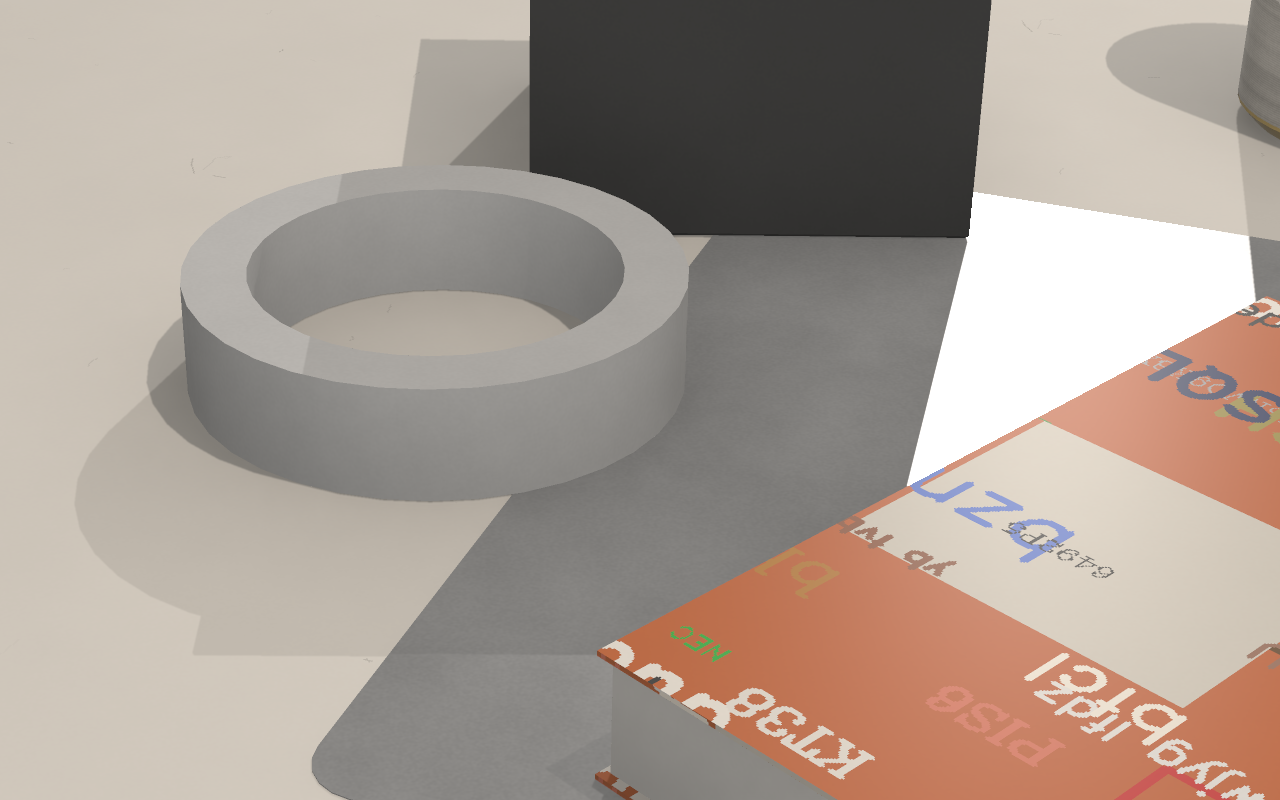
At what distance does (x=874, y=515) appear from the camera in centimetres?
42.3

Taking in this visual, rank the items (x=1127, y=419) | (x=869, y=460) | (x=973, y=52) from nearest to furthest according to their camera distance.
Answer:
(x=1127, y=419)
(x=869, y=460)
(x=973, y=52)

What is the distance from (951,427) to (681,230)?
101mm

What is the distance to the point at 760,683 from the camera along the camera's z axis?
37.9cm

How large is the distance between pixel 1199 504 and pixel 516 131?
251 millimetres

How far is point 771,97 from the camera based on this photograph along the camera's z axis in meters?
0.559

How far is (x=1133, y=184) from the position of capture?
0.607 metres

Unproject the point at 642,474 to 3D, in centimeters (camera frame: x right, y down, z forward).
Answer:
(0.0, 1.4, 48.1)

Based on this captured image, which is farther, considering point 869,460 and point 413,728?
point 869,460

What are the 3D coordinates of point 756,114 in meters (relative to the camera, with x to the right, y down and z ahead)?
(0.026, -0.064, 0.561)

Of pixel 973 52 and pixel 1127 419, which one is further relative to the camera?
pixel 973 52

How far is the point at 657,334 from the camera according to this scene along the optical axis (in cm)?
48.3

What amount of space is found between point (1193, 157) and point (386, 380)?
25.2 cm

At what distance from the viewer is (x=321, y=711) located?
0.413m

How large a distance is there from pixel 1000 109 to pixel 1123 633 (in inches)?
10.95

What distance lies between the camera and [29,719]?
0.409 metres

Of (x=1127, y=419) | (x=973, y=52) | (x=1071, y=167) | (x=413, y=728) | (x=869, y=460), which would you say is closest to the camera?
(x=413, y=728)

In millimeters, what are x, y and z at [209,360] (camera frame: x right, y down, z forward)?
(-83, -8, 481)

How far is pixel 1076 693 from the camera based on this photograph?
37.9 cm

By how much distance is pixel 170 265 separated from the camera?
21.91 inches

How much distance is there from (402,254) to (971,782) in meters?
0.226

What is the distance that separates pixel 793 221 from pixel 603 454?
11.4 cm

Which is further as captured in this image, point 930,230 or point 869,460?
point 930,230
